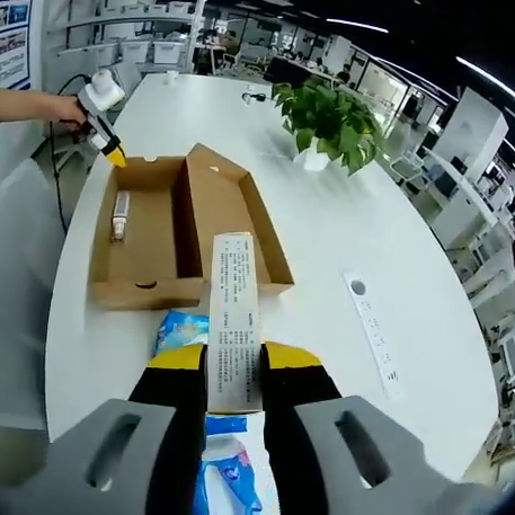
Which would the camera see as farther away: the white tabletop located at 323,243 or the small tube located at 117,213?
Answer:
the white tabletop
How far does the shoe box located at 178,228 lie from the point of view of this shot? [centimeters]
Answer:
45.9 centimeters
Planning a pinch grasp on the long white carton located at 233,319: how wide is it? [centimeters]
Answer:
2.6 centimeters
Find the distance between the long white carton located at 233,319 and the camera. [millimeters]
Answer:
121 millimeters
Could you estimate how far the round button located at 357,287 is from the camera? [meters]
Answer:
0.461 meters
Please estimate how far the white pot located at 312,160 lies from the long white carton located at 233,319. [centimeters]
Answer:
70.3 centimeters
